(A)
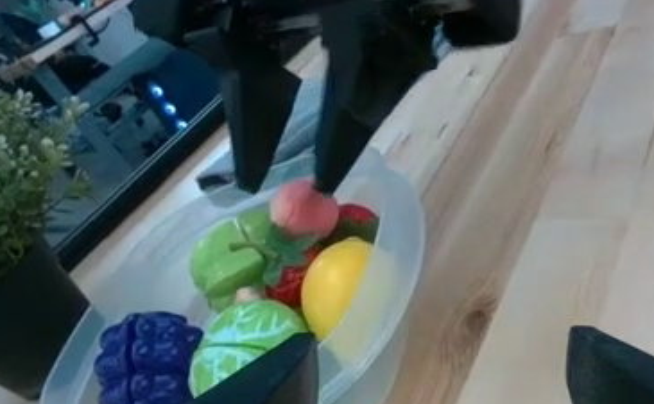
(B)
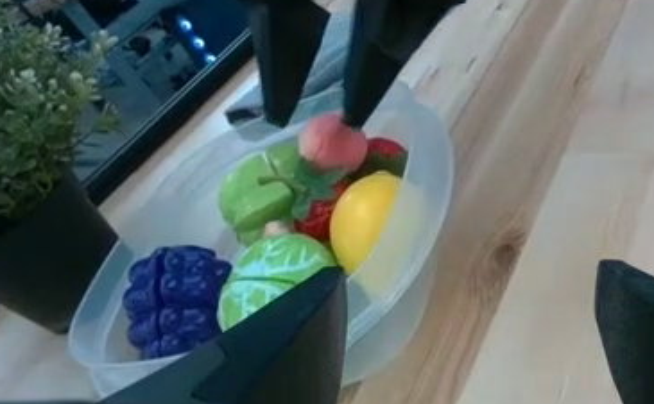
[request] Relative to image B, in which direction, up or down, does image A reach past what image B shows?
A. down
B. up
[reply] B
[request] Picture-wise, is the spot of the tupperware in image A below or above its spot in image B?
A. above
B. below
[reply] B
